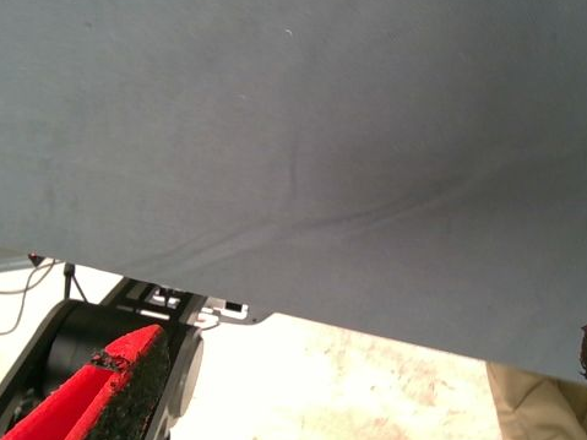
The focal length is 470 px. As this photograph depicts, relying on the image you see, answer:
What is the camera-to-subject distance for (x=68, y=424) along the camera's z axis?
0.239 feet

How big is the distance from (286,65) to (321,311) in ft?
0.487

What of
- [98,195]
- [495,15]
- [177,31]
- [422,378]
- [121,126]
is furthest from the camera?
[422,378]

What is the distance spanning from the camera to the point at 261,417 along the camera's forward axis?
1.894 meters

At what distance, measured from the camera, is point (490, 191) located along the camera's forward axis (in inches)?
8.64

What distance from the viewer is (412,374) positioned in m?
1.632

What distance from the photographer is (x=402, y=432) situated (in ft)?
5.950

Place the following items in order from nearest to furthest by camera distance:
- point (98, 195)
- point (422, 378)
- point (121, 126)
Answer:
point (121, 126) < point (98, 195) < point (422, 378)

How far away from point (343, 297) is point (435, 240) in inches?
2.57

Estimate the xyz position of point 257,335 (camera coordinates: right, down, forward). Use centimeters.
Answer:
(-11.8, 39.5, 164.1)

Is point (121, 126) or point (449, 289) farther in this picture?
point (449, 289)

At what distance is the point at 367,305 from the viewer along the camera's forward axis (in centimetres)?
27.6

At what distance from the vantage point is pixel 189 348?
0.617m

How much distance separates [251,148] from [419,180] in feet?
0.268

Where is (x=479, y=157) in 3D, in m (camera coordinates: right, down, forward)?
(0.086, -0.029, 0.210)

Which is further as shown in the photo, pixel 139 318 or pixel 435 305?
pixel 139 318

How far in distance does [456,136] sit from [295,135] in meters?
0.073

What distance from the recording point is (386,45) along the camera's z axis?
0.189 m

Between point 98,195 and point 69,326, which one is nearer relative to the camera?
point 98,195

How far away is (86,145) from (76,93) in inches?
1.03

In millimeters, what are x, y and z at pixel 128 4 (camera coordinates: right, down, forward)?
(-67, -88, 196)

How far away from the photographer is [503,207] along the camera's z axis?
8.80 inches
